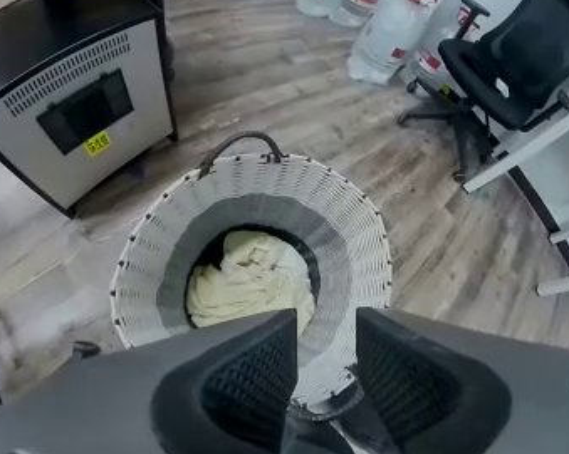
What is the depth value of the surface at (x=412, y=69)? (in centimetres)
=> Approximately 131.4cm.
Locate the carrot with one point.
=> I don't see any carrot in this image.
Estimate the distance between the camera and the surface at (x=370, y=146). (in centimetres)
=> That's 113.8cm.
